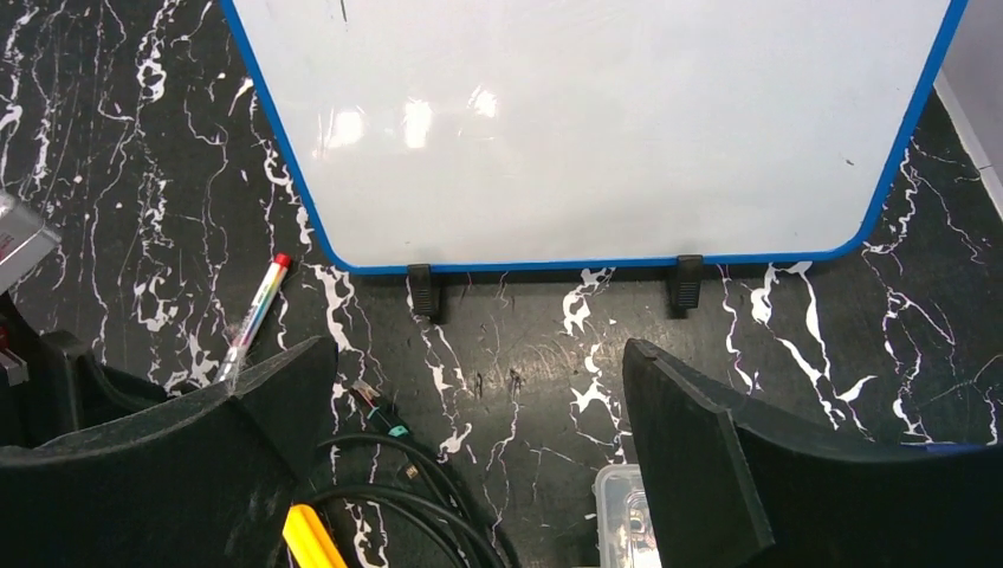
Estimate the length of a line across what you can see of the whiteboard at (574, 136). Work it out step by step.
Physical size ≈ 30.0 cm
Edges: (277, 136), (907, 136)
Size in the image = 907 - 277 = 630 px
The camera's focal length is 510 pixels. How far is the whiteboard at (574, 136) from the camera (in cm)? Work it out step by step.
Distance from the camera = focal length × physical size / size in the image = 510 × 30.0 / 630 = 24.3 cm
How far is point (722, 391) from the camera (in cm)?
9.9
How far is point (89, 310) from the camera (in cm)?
36.1
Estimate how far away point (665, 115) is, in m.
0.233
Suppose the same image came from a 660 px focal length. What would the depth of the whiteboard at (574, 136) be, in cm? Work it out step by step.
Distance from the camera = focal length × physical size / size in the image = 660 × 30.0 / 630 = 31.4 cm
